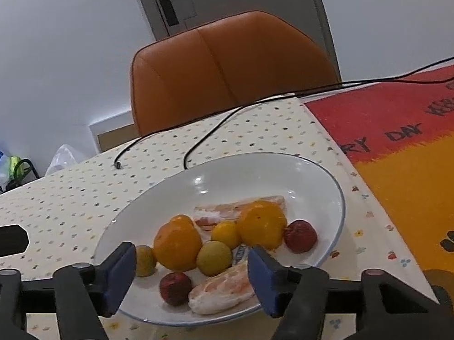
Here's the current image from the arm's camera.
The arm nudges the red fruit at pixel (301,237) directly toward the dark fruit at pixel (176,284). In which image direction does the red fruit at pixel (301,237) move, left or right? left
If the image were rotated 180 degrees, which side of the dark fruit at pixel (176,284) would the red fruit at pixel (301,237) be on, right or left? left
